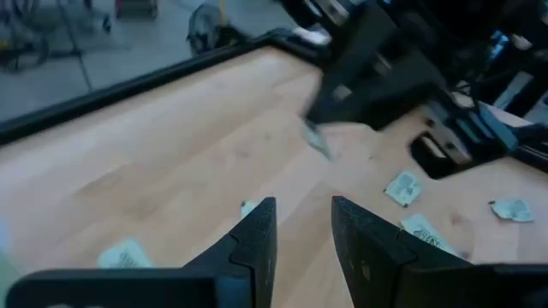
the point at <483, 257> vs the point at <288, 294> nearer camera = The point at <288, 294>
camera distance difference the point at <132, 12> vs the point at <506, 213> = 97.2 inches
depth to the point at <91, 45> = 89.0 inches
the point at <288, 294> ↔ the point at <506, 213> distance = 12.6 inches
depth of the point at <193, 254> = 10.2 inches
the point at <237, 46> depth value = 22.6 inches
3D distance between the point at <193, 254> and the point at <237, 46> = 17.7 inches
